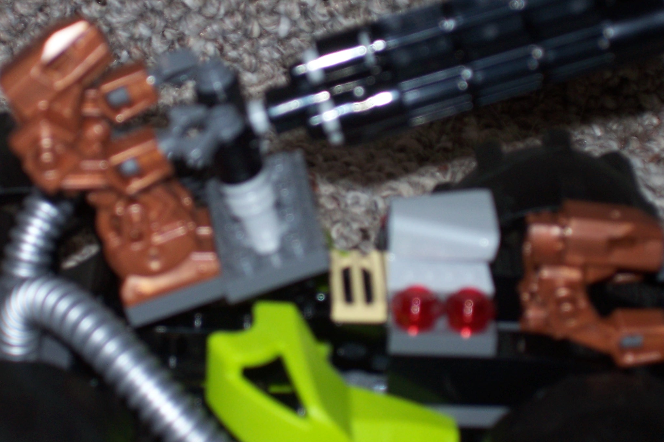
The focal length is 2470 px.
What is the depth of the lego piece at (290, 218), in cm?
37.4
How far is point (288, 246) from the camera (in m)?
0.371
